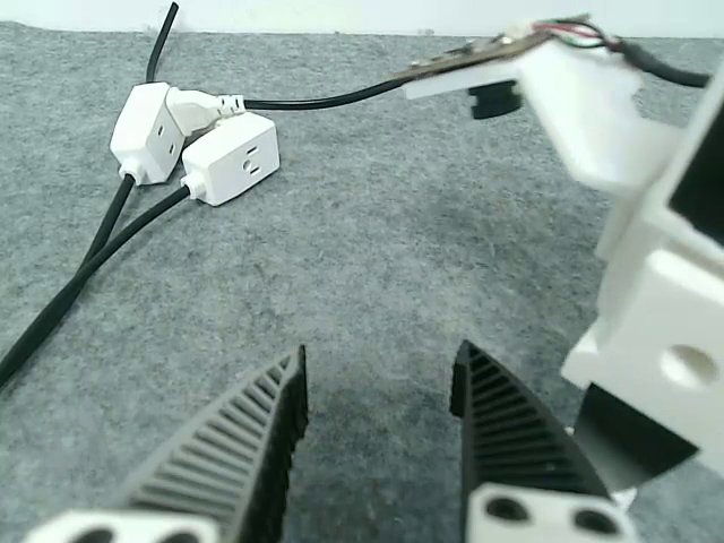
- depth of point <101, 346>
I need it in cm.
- 20.1 cm
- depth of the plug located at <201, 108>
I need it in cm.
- 26.6 cm
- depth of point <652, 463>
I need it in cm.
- 12.2 cm
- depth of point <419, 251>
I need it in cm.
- 25.6 cm
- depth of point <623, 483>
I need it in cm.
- 13.2 cm
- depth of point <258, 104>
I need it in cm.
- 26.8 cm
